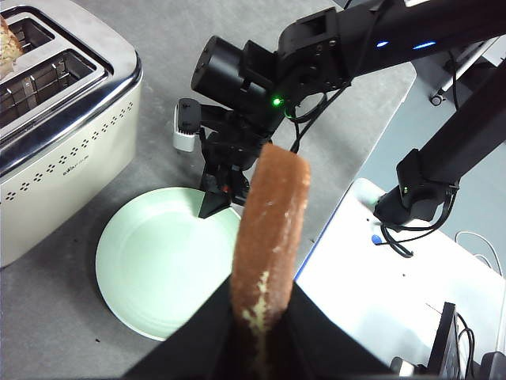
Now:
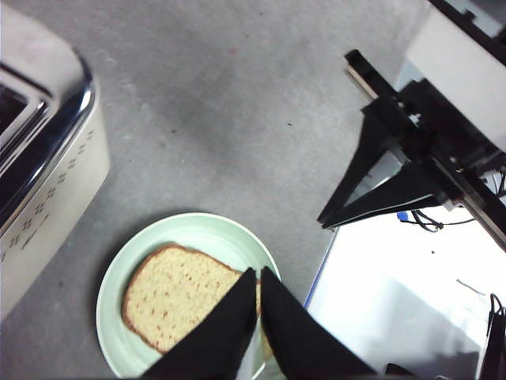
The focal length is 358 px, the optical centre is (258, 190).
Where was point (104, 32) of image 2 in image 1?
[147, 69]
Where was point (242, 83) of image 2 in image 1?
hidden
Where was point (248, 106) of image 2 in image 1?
hidden
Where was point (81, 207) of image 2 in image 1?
[107, 178]
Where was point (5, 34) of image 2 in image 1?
[88, 29]
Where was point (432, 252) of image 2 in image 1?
[403, 274]
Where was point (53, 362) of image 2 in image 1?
[55, 300]
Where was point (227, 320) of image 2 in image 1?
on the gripper
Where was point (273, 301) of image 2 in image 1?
on the gripper
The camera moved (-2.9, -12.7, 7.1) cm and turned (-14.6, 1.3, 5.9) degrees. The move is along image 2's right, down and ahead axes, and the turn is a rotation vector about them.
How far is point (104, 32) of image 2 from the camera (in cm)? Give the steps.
In image 1: (147, 69)
Lens distortion: small
With the camera's turn undone = (147, 69) rotated by (14.6, -1.3, -5.9) degrees = (104, -31)
Parallax in y = -31 − 32 = -63 px
Pixels from centre = -31 − 190 = -221 px
Depth = (focal length × move down − pixels from centre × move ahead) ÷ parallax = (358 × (-12.7) − (-221) × 7.1) ÷ (-63) = (-4546.6 − (-1569.1)) ÷ (-63) = -2977.5 ÷ (-63) = 47.3 cm
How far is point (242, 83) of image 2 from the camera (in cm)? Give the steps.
In image 1: hidden, so can't triangulate
Depth by eye ≈ 52.1 cm
